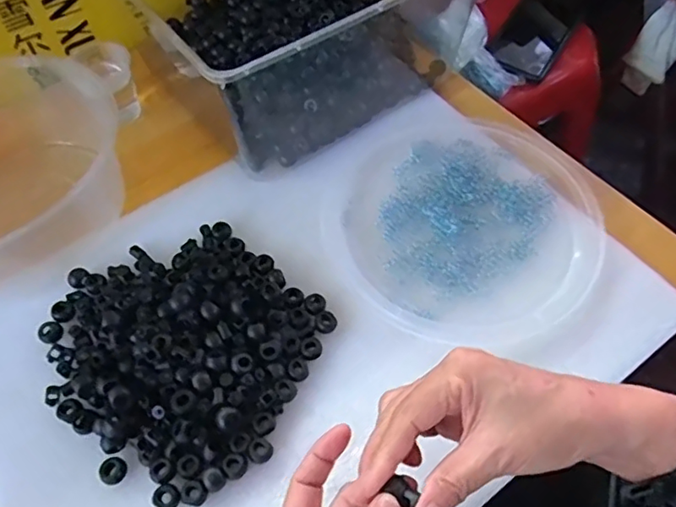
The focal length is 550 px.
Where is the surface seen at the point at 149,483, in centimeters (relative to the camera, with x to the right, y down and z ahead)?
(-13.6, 16.6, 39.8)

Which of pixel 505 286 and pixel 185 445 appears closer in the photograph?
pixel 185 445

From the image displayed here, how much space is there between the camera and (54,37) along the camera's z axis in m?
0.620

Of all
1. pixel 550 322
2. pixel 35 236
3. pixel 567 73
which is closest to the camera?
pixel 550 322

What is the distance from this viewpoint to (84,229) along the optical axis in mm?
516

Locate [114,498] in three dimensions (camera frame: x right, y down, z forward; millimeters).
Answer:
(-158, 174, 392)

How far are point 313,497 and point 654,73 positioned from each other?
2.552 feet

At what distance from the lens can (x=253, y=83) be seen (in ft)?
1.818

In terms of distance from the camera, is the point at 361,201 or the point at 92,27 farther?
the point at 92,27

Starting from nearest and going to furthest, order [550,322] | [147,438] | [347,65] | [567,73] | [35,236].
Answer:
[147,438], [550,322], [35,236], [347,65], [567,73]

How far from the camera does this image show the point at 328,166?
55.2 cm

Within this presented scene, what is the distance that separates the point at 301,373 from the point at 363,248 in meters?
0.129

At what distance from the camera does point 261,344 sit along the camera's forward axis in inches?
16.97

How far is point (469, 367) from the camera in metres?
0.302

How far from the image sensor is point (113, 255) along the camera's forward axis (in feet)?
1.637

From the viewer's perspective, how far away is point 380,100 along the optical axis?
58.4cm

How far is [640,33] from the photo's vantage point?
822 millimetres

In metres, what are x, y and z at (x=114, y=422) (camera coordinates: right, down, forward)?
(-0.163, 0.123, 0.403)

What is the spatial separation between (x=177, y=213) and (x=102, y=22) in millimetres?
278

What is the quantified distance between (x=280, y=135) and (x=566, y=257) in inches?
11.45

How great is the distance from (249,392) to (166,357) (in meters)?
0.068

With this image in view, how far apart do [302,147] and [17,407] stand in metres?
0.333

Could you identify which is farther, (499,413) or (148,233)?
(148,233)
